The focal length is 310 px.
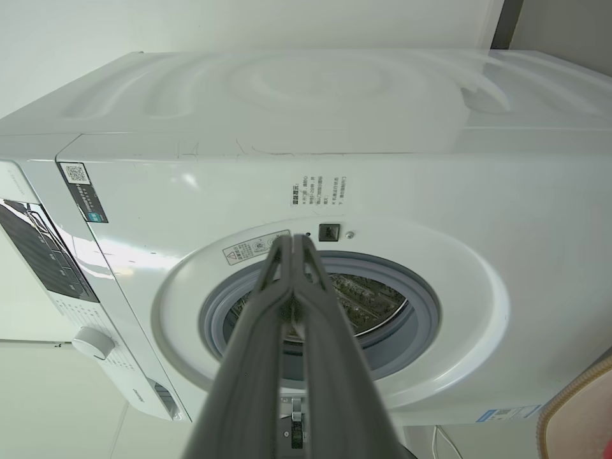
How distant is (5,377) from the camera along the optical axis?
4.347 ft

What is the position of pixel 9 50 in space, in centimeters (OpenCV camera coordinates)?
(-69.9, -42.2, 67.0)

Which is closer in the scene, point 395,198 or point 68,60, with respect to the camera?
point 395,198

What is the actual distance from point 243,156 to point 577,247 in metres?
0.365

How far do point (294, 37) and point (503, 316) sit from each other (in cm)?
70.2

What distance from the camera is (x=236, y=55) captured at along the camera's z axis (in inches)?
23.95

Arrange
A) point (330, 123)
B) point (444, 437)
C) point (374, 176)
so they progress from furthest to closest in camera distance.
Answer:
point (444, 437), point (330, 123), point (374, 176)

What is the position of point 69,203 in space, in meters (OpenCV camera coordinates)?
(-0.225, -0.025, 0.285)

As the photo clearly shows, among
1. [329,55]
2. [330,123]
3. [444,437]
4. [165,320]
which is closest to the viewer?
[330,123]

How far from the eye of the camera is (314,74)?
49.3 cm

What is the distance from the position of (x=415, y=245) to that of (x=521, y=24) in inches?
28.42

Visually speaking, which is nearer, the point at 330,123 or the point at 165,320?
the point at 330,123

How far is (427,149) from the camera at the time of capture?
27.4 centimetres

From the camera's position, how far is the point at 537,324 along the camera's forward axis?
43.7 centimetres

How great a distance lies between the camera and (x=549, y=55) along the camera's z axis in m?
0.658

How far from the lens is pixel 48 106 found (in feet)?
1.125

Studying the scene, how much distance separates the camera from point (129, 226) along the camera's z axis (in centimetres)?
30.4

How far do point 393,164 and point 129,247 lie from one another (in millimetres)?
276

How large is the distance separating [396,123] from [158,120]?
0.245m

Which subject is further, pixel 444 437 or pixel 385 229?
pixel 444 437

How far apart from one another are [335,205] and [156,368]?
0.413m

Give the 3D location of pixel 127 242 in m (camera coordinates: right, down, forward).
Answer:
(-0.187, 0.013, 0.318)

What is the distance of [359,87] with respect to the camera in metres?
0.431
